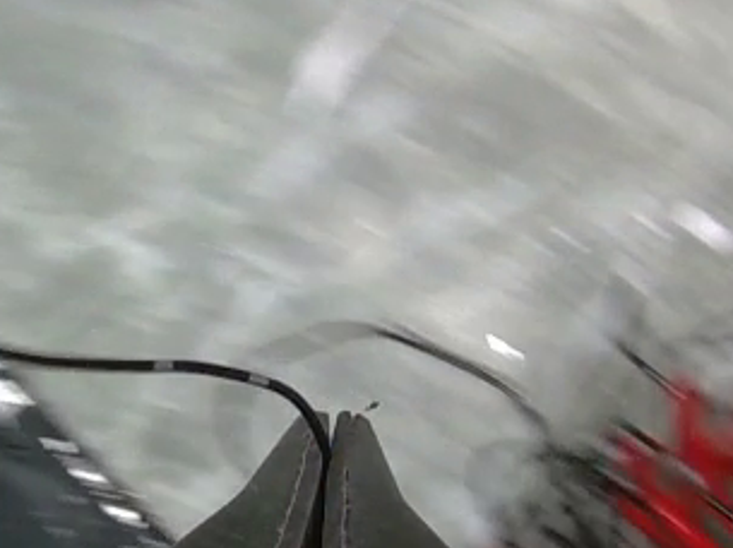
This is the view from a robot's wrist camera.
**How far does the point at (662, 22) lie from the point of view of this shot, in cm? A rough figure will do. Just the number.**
19

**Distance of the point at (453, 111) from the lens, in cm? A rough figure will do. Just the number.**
20

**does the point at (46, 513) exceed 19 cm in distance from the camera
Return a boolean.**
true

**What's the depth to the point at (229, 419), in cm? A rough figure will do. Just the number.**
22

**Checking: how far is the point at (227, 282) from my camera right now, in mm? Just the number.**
224

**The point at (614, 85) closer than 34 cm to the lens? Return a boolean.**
true

